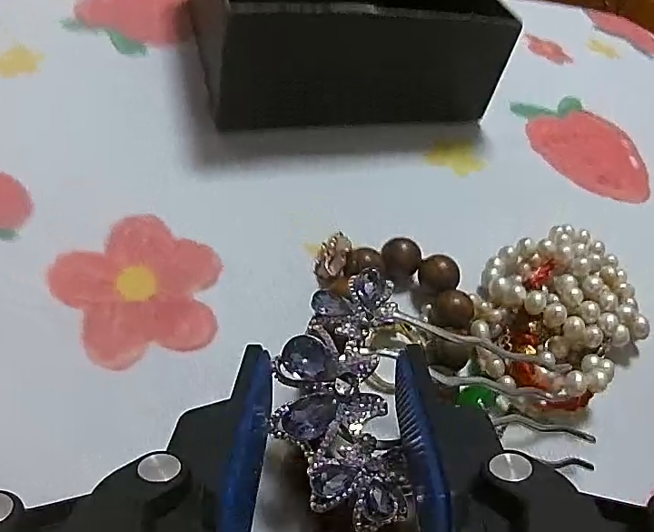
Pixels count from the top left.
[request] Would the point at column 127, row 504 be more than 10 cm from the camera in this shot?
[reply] No.
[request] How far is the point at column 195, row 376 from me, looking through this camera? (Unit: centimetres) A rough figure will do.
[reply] 15
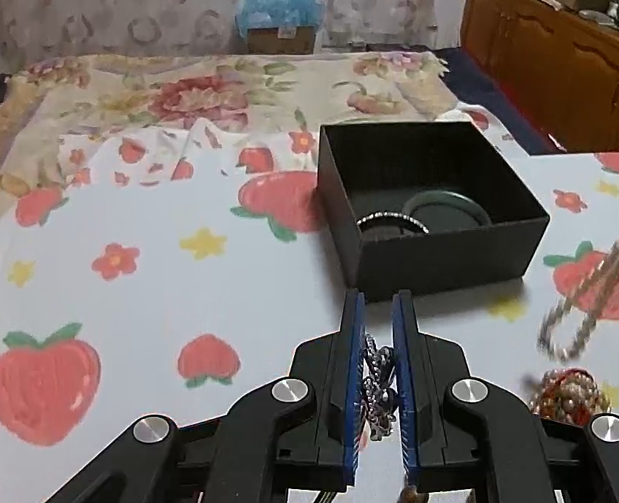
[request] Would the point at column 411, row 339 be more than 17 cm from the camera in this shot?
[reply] No.
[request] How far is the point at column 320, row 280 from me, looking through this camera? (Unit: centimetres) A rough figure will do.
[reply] 29
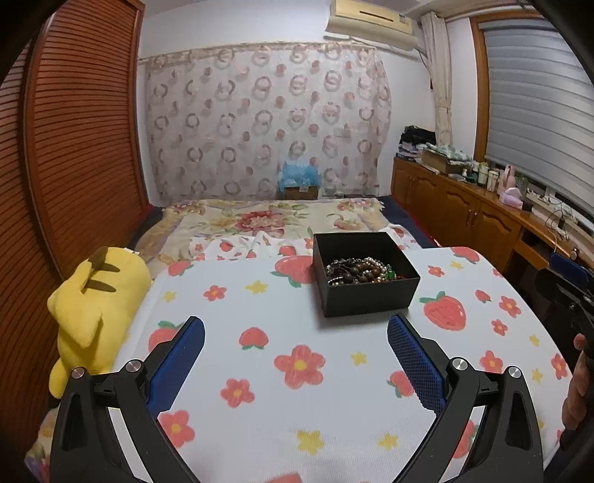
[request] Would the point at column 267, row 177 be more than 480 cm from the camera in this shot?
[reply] No.
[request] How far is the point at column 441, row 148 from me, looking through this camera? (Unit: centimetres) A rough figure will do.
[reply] 143
